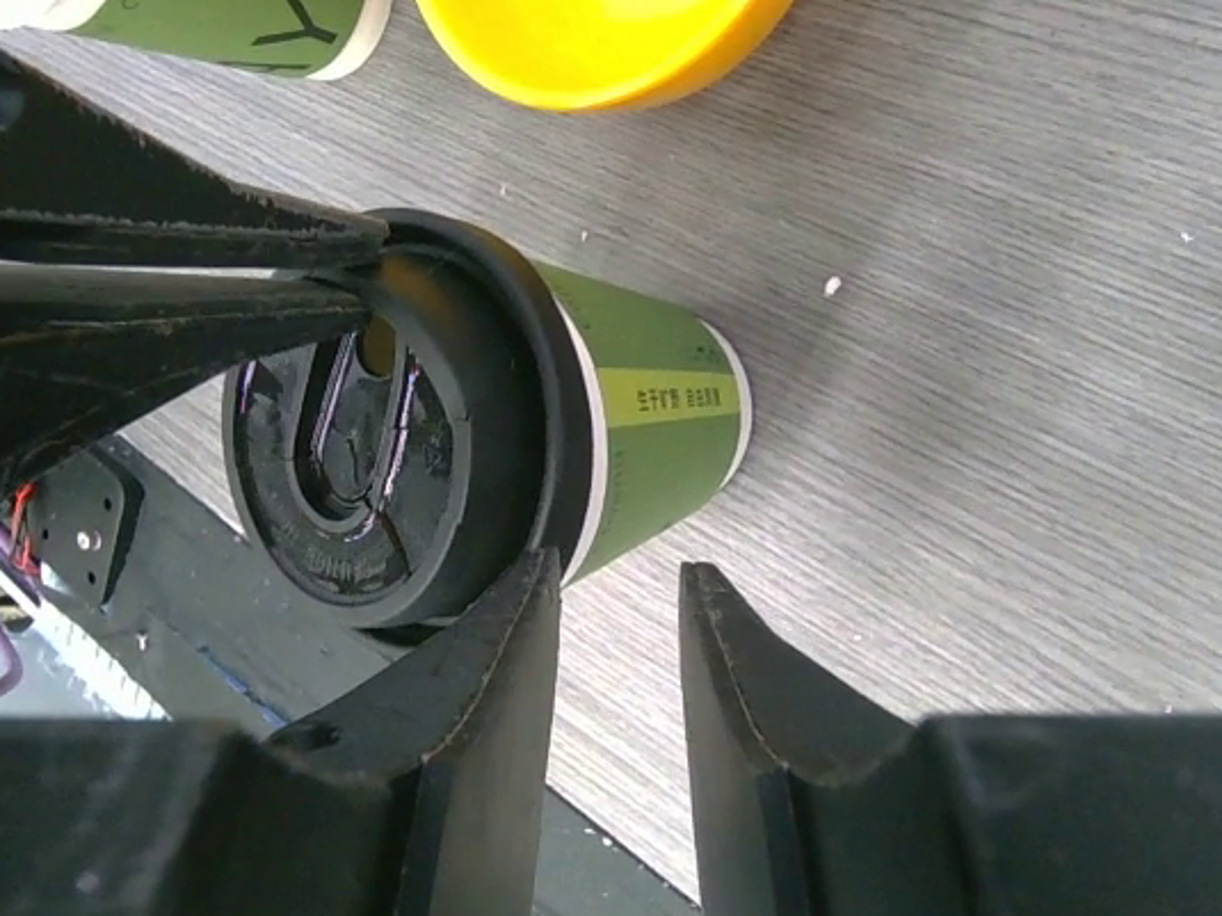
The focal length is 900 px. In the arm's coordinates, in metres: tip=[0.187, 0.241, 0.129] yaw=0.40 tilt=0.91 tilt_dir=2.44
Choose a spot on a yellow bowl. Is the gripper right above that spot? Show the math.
Yellow bowl: at (569, 19)
Going straight down, the gripper lands at: (828, 508)
Error right in the image ≈ -0.062 m
Error up in the image ≈ 0.129 m
Image right, in the arm's axes = (cos(yaw), sin(yaw)) = (cos(0.40), sin(0.40)) = (0.921, 0.389)
Image up, in the arm's axes = (-sin(yaw), cos(yaw)) = (-0.389, 0.921)
Move = error right * image right + error up * image up = -0.062 * (0.921, 0.389) + 0.129 * (-0.389, 0.921) = (-0.107, 0.095) m
Goal = tip + move = (0.187, 0.241) + (-0.107, 0.095) = (0.080, 0.336) m
Distance to move = sqrt((-0.107)^2 + 0.095^2) = 0.143 m
Lined up (within 0.02 m)? 0.143 >= 0.02, so no
